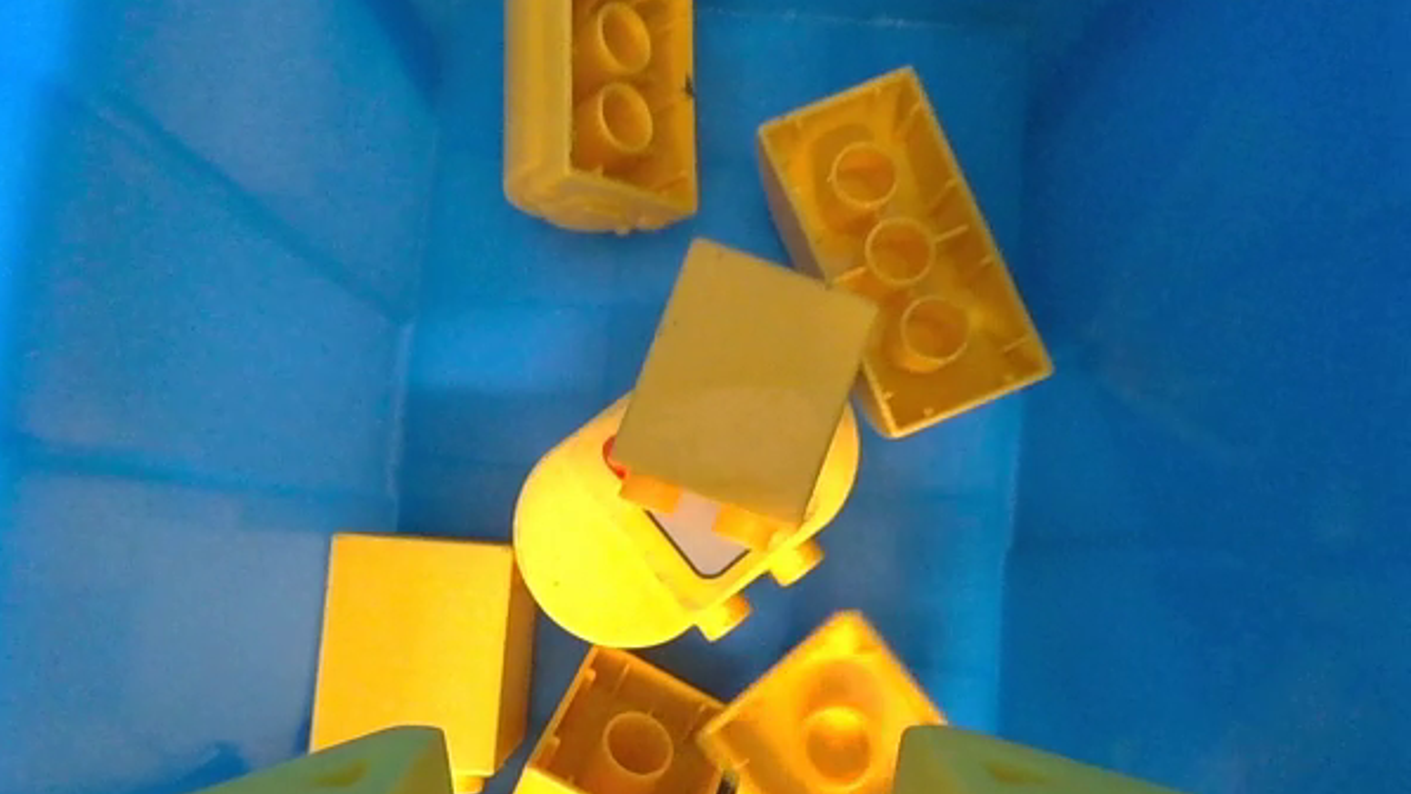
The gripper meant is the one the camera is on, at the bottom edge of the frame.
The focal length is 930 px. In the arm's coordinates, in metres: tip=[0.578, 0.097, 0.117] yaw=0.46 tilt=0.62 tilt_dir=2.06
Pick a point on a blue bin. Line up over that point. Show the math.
Blue bin: pixel (242, 317)
Spot straight below the gripper: (677, 685)
Gap right in the picture ≈ -0.060 m
Gap up in the picture ≈ 0.055 m
Picture right, in the arm's axes = (cos(yaw), sin(yaw)) = (cos(0.46), sin(0.46)) = (0.896, 0.444)
Picture up, in the arm's axes = (-sin(yaw), cos(yaw)) = (-0.444, 0.896)
Move = gap right · picture right + gap up · picture up = -0.060 · (0.896, 0.444) + 0.055 · (-0.444, 0.896) = (-0.078, 0.023) m
Target = tip + move = (0.578, 0.097) + (-0.078, 0.023) = (0.500, 0.120) m
Length of the move = √((-0.078)² + 0.023²) = 0.081 m
Lined up to begin with (within 0.02 m)? 0.081 ≥ 0.02, so no
